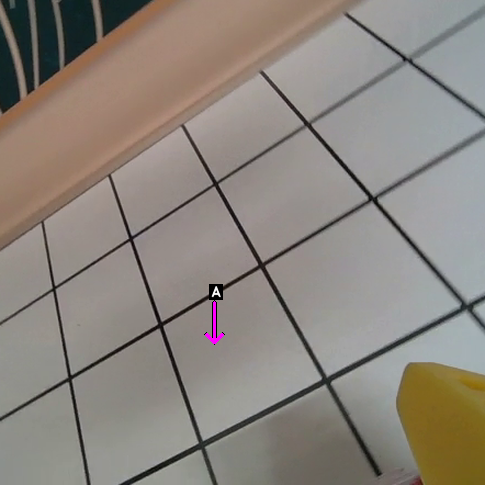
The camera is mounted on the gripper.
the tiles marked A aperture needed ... 9 centimetres
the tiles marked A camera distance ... 34 centimetres
